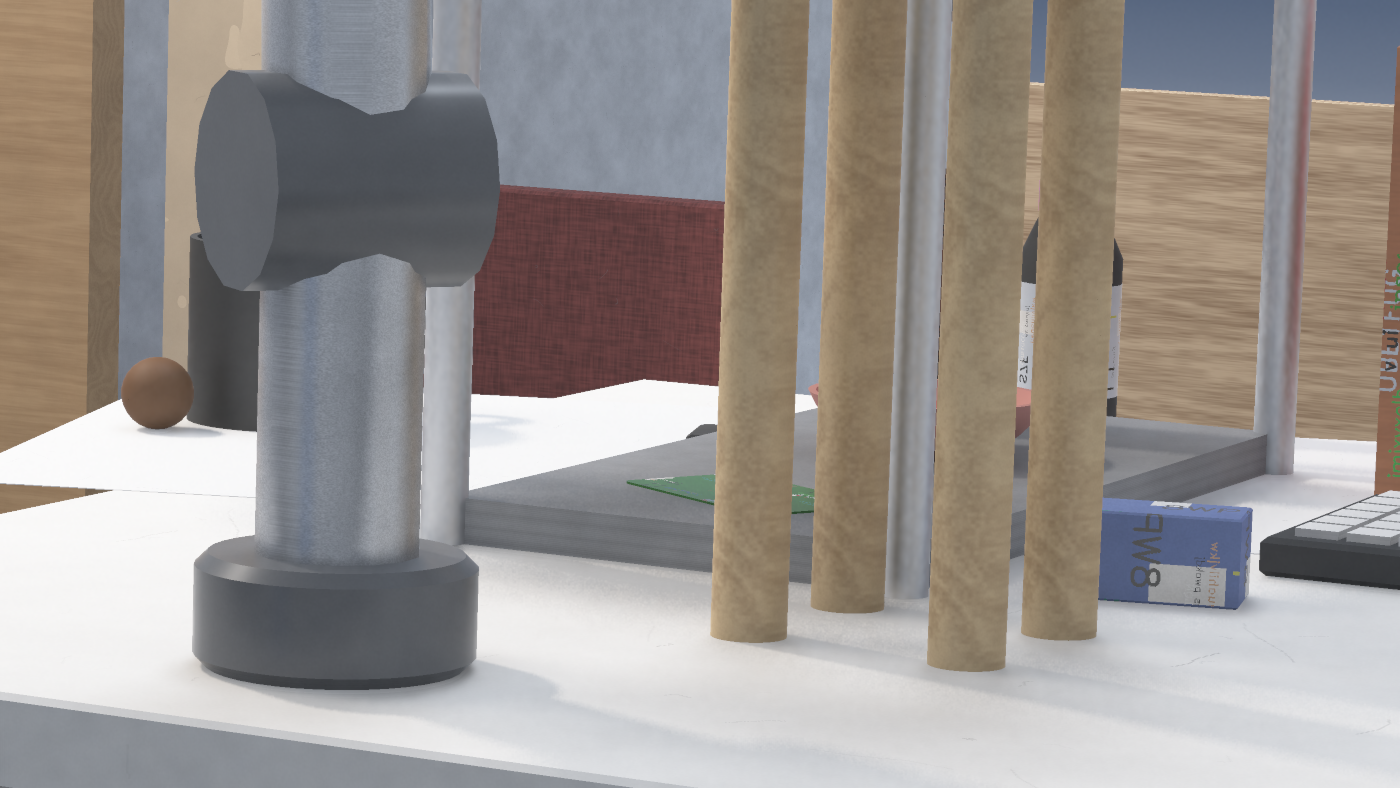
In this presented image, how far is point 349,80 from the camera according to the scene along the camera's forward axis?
1382mm

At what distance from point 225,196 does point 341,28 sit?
0.064 metres

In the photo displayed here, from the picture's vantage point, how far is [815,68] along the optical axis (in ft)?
24.525

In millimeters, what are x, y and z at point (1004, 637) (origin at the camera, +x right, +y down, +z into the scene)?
(95, 76, 1459)

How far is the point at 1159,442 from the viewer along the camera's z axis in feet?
6.134

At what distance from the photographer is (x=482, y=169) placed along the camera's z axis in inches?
54.93

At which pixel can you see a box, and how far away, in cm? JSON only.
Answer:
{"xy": [1175, 553], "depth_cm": 158.4}

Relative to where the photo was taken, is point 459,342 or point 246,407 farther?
point 246,407

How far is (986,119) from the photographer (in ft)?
4.696

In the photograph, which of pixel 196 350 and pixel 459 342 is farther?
pixel 196 350

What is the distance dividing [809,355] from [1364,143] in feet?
17.063

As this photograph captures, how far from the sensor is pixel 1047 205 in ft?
4.922

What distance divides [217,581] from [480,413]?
0.620 metres

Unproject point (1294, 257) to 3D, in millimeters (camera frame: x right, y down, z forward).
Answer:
(241, -55, 1896)

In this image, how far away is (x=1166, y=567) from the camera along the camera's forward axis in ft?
5.199

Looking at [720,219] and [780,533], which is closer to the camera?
[780,533]

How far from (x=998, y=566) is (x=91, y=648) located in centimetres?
28.2

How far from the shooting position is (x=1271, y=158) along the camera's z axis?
189.4cm
